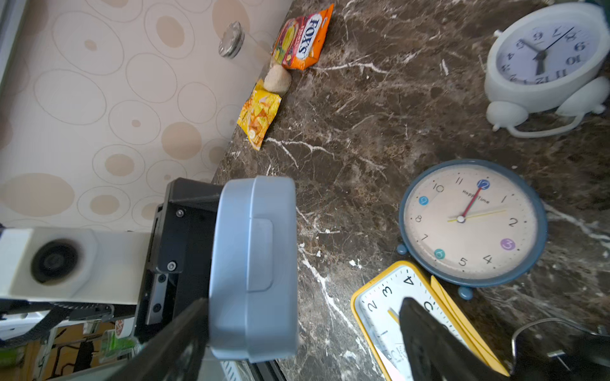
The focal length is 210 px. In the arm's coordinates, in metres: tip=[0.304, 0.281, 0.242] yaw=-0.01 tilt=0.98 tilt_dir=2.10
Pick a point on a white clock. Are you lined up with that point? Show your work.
White clock: pixel (547, 54)
Where the gripper would land if it went straight down: (304, 310)
Offset right in the picture ≈ 0.158 m
Offset up in the picture ≈ 0.209 m
Picture right, in the arm's axes = (cos(yaw), sin(yaw)) = (cos(-0.01), sin(-0.01)) = (1.000, -0.010)
Picture up, in the arm's axes = (-sin(yaw), cos(yaw)) = (0.010, 1.000)
Move = offset right * picture right + offset up * picture up = 0.158 * (1.000, -0.010) + 0.209 * (0.010, 1.000) = (0.160, 0.207) m
New position = tip + move = (0.304, 0.281) + (0.160, 0.207) = (0.464, 0.488) m
Length of the move = sqrt(0.160^2 + 0.207^2) = 0.262 m
Lined up (within 0.02 m)? 0.262 >= 0.02, so no
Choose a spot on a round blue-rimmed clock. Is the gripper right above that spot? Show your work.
Round blue-rimmed clock: pixel (473, 216)
Where the gripper would land if it went straight down: (304, 310)
Offset right in the picture ≈ 0.069 m
Offset up in the picture ≈ 0.065 m
Picture right, in the arm's axes = (cos(yaw), sin(yaw)) = (cos(-0.01), sin(-0.01)) = (1.000, -0.010)
Picture up, in the arm's axes = (-sin(yaw), cos(yaw)) = (0.010, 1.000)
Move = offset right * picture right + offset up * picture up = 0.069 * (1.000, -0.010) + 0.065 * (0.010, 1.000) = (0.070, 0.064) m
New position = tip + move = (0.304, 0.281) + (0.070, 0.064) = (0.374, 0.345) m
Length of the move = sqrt(0.070^2 + 0.064^2) = 0.095 m
Lined up (within 0.02 m)? 0.095 >= 0.02, so no
